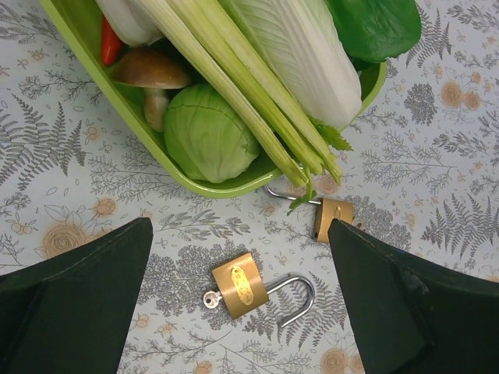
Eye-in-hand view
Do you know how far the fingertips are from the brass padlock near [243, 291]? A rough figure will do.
0.23 m
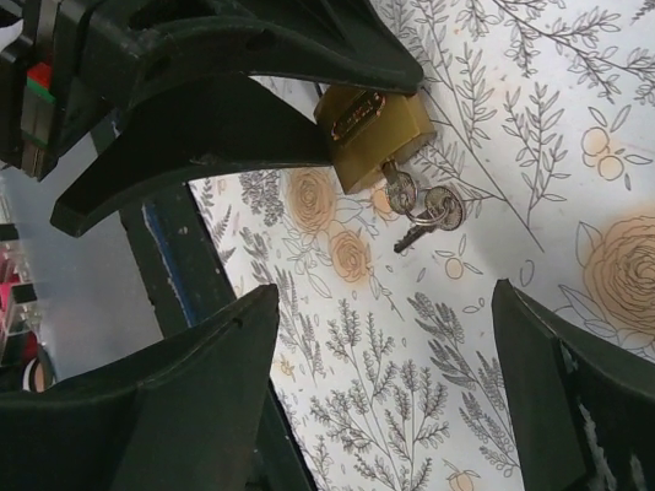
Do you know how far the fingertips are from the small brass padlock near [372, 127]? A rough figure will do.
0.08 m
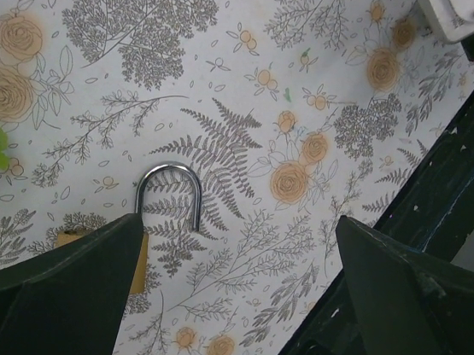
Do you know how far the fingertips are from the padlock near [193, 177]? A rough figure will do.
0.14 m
